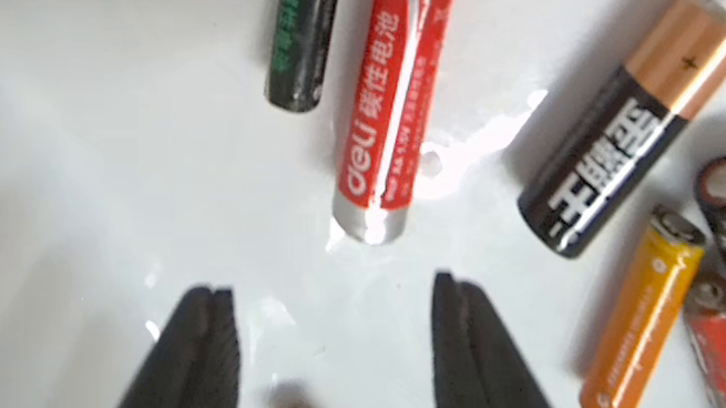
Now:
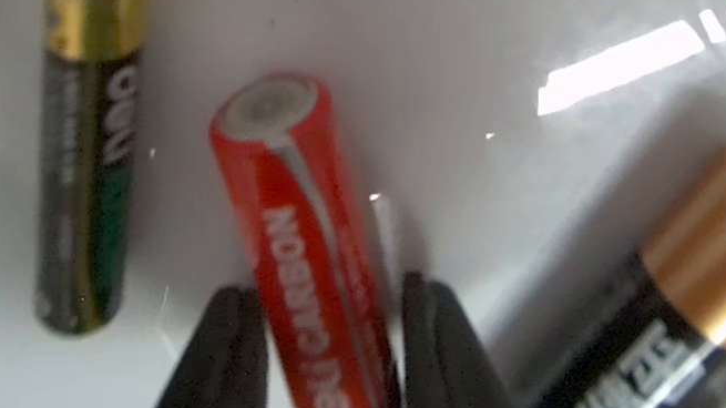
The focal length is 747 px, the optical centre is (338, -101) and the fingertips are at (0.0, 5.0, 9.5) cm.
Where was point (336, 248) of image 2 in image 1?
[416, 46]
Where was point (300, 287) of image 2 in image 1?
[382, 68]
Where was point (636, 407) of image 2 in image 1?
[619, 161]
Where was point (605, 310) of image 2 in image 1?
[601, 102]
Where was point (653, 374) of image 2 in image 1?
[628, 134]
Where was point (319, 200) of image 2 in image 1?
[415, 16]
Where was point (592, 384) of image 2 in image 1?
[588, 149]
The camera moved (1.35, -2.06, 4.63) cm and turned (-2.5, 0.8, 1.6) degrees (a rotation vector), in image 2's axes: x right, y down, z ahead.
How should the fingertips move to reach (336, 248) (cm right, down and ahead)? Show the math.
In image 1: (416, 46)
Lens distortion: small
Corrected for the turn = (416, 46) rotated by (2.5, -0.8, -1.6) degrees = (409, 10)
Shift in y = 10 - 248 = -238 px
Pixels from centre = 10 - (-101) = 111 px
Depth = (focal length * move down - pixels from centre * move ahead) / shift = (747 * (-2.06) - 111 * 4.63) / (-238) = (-1538.82 - 513.93) / (-238) = -2052.75 / (-238) = 8.6 cm
Right of the camera: about 0.0 cm
Down from the camera: about 3.8 cm
From the fingertips = (right, down, depth) - fingertips = (0.0, 3.8, 8.6) - (0.0, 5.0, 9.5) = (0.0, -1.2, -0.9) cm
Would closing now pinch that exact spot? maybe
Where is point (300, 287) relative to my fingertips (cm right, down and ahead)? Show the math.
In image 1: (382, 68)
Lens distortion: small
Corrected for the turn = (382, 68) rotated by (2.5, -0.8, -1.6) degrees = (375, 33)
Shift in y = 33 - 287 = -254 px
Pixels from centre = 33 - (-101) = 134 px
Depth = (focal length * move down - pixels from centre * move ahead) / shift = (747 * (-2.06) - 134 * 4.63) / (-254) = (-1538.82 - 620.42) / (-254) = -2159.24 / (-254) = 8.5 cm
Right of the camera: about -0.4 cm
Down from the camera: about 4.1 cm
From the fingertips = (right, down, depth) - fingertips = (-0.4, 4.1, 8.5) - (0.0, 5.0, 9.5) = (-0.4, -0.9, -1.0) cm
Would closing now pinch that exact spot? maybe
